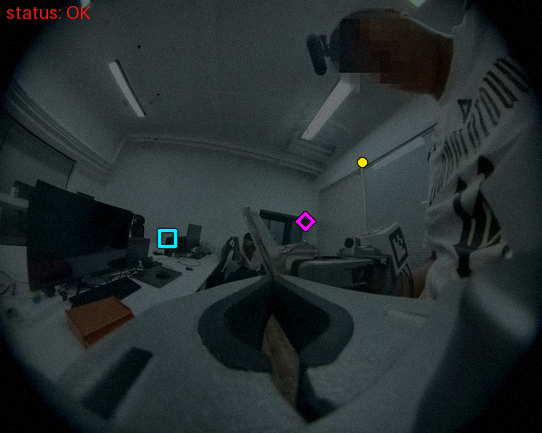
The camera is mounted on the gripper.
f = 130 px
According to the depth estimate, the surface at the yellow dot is 5.5 feet from the camera.
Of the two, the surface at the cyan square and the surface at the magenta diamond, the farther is the surface at the magenta diamond.
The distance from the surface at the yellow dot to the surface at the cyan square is 9.5 feet.
